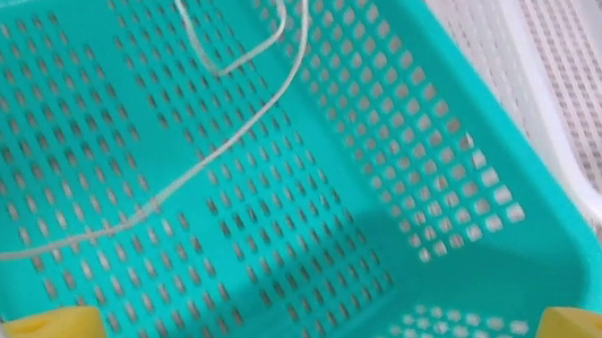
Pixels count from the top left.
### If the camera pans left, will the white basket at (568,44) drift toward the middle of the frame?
No

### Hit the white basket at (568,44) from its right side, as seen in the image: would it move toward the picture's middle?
Yes

